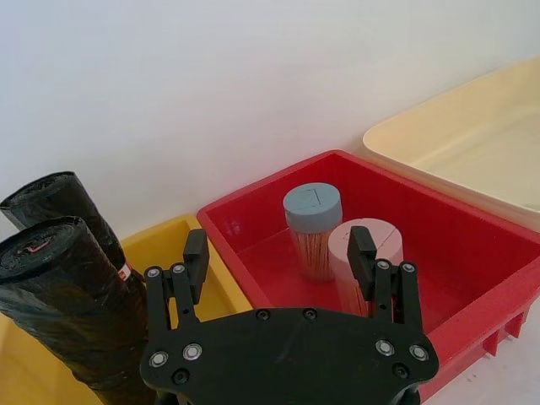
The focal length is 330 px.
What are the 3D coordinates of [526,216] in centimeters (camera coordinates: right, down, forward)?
(17.2, 1.3, 22.2)

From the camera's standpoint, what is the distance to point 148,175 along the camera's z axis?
0.315 metres

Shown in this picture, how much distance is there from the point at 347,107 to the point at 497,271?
230 mm

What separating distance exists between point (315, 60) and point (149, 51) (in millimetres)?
166

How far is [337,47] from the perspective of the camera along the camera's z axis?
35.3 cm

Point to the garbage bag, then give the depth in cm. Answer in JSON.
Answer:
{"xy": [60, 312], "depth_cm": 15.8}

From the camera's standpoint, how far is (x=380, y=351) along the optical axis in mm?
98

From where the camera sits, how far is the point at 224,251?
0.272 meters

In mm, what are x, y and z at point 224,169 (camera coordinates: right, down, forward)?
(-48, -29, 347)

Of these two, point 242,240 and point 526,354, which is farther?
point 242,240

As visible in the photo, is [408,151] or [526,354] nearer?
[526,354]

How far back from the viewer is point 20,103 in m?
0.255

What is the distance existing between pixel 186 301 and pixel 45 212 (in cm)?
14.6

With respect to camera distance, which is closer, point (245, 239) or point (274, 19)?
point (274, 19)

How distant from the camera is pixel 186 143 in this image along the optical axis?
31.9 centimetres

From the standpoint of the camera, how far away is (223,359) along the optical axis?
94 millimetres

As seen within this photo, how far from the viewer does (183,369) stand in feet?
0.303

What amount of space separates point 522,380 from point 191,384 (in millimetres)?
225
